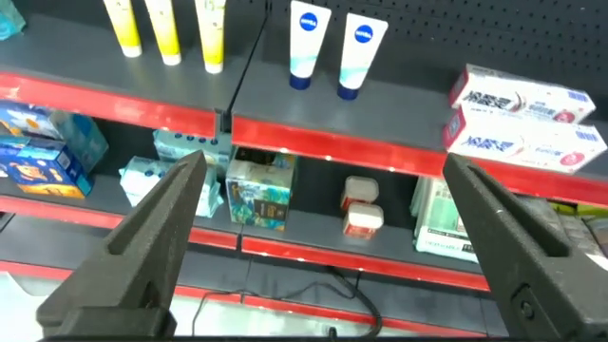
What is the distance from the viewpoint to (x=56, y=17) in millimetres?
506

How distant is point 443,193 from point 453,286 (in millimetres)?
559

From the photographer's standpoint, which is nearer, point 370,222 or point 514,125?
point 514,125

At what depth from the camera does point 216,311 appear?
1.089 m

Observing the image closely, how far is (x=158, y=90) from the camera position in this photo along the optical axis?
1.430 ft

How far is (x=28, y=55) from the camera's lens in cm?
43.6

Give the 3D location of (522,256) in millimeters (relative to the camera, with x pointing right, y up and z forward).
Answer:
(58, -22, 83)

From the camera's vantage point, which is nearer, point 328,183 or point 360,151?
point 360,151

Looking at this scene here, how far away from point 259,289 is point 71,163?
2.141 feet

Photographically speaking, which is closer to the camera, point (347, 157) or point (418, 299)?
point (347, 157)

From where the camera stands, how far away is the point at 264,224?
2.461 ft

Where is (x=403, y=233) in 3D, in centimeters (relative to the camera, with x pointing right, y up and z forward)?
(25.9, -15.2, 82.3)

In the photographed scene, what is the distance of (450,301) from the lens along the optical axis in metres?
1.129

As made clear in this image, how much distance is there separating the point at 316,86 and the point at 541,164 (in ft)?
1.147

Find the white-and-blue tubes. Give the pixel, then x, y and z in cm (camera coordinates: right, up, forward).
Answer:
(306, 46), at (0.1, 18.2, 43.5)

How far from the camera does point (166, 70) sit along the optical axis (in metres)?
0.466

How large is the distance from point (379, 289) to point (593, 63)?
0.861 m

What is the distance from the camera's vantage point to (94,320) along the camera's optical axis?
2.52 inches
